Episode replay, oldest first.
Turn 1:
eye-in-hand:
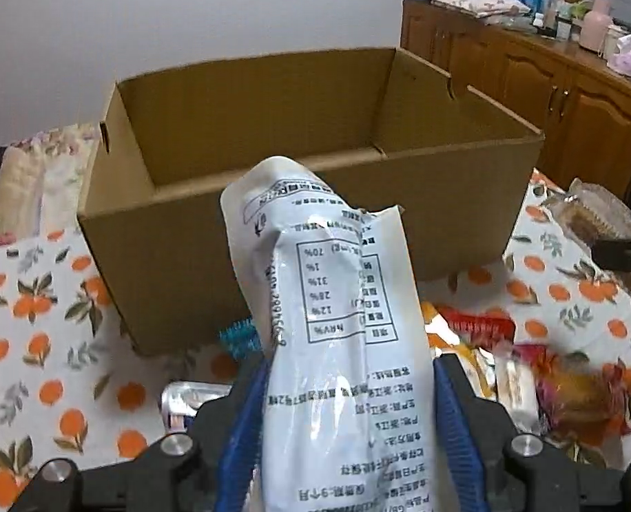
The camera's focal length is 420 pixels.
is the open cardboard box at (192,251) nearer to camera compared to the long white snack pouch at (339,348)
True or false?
false
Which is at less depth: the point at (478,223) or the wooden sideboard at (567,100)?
The nearer one is the point at (478,223).
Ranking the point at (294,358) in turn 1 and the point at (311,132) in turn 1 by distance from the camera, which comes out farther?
My answer is the point at (311,132) in turn 1.
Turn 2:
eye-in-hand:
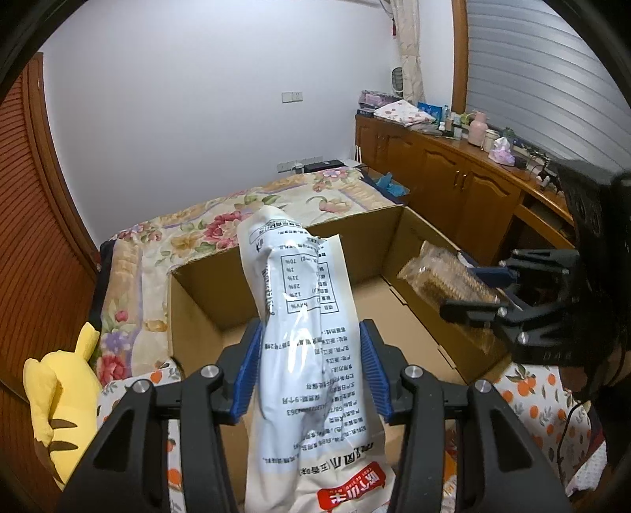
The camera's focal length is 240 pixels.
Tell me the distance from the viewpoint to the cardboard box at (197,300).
I'd say 264 millimetres.
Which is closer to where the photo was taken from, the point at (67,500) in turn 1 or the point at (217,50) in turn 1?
The point at (67,500) in turn 1 is nearer.
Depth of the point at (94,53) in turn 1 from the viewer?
About 1634 millimetres.
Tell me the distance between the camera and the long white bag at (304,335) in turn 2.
The depth is 97 millimetres.
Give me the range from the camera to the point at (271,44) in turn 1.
Looks like 1960 millimetres.
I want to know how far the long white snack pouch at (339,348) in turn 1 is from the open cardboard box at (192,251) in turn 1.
Estimated: 144 millimetres.
